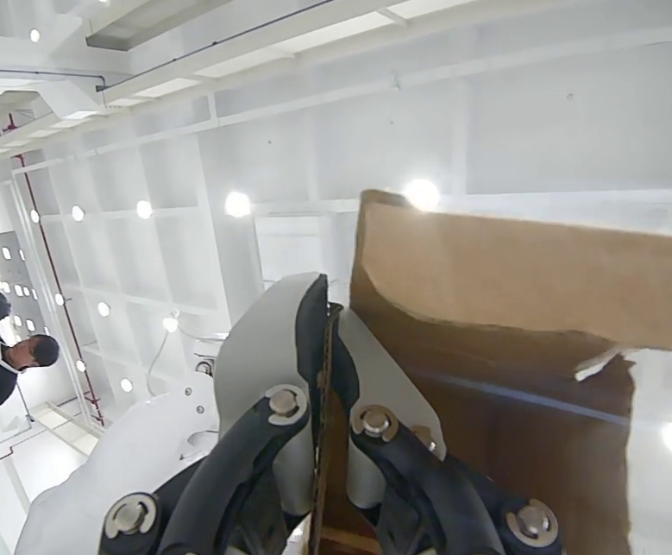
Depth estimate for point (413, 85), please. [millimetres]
4844 millimetres

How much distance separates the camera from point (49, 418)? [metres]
7.515 metres

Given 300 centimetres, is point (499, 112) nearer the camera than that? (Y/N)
N

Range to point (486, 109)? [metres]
4.590 metres

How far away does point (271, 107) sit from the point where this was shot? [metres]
5.734 metres

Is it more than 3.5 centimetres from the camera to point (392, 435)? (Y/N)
Y

